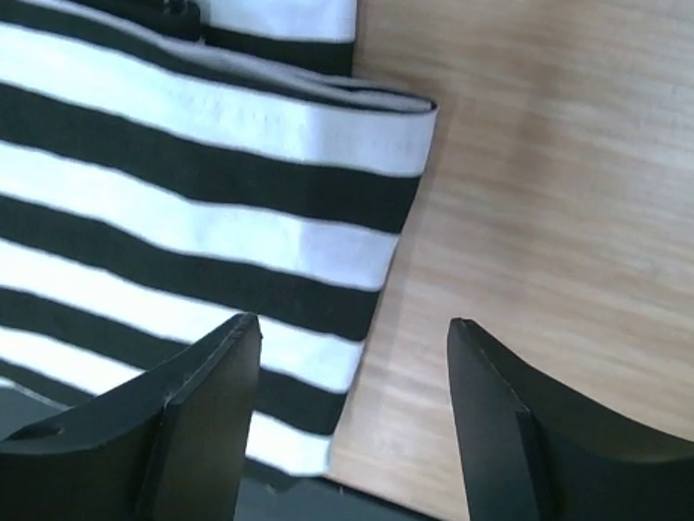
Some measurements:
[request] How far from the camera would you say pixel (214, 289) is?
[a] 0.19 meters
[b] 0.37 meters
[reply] a
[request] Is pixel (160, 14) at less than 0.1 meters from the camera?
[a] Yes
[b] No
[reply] b
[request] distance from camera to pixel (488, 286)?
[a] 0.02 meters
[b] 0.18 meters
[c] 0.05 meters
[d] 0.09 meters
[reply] b
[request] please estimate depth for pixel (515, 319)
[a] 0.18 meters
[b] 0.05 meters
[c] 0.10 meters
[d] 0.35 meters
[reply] a
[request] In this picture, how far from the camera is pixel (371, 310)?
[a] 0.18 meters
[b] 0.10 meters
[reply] a
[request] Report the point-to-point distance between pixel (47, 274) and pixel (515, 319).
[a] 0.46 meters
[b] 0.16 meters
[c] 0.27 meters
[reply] b
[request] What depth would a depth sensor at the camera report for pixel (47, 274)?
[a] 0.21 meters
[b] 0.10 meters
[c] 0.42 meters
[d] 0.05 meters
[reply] a
